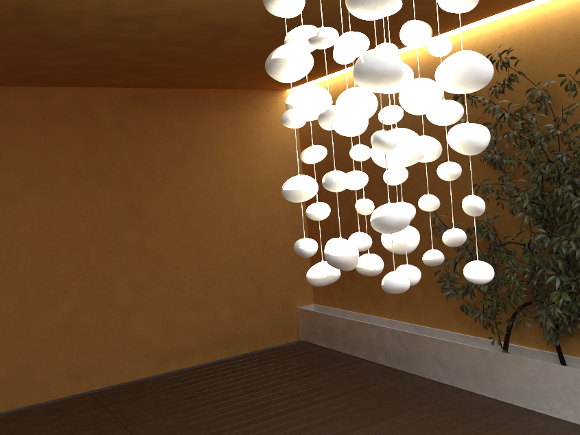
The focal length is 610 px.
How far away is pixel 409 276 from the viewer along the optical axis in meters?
1.78

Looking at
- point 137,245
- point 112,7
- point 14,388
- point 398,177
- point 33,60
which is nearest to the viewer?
point 398,177

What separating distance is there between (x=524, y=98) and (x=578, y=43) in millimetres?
556

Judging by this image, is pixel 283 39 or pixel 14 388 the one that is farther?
pixel 14 388

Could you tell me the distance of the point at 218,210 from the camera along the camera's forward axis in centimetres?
680

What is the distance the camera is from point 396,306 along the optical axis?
242 inches

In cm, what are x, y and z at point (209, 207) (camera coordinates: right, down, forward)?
(-90, -11, 674)

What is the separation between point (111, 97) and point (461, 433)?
4497mm

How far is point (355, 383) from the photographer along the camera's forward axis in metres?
5.51

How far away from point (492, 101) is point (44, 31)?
3381 millimetres

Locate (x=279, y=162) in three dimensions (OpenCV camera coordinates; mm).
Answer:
(-121, -650, 7212)

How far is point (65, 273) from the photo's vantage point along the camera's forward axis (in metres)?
5.94

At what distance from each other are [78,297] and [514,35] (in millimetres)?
4585

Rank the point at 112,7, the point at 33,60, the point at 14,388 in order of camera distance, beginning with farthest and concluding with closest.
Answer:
the point at 14,388
the point at 33,60
the point at 112,7

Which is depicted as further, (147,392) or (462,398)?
(147,392)

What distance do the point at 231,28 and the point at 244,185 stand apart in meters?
2.77

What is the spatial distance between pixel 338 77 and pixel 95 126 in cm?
258

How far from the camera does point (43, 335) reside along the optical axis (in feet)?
19.1

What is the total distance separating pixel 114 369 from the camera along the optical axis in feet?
20.3

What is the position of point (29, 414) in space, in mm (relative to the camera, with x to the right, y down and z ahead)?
(-2332, 1766, 5465)

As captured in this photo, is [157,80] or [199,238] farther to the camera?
[199,238]

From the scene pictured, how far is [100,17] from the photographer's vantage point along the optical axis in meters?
3.87

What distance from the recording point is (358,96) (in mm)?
2108
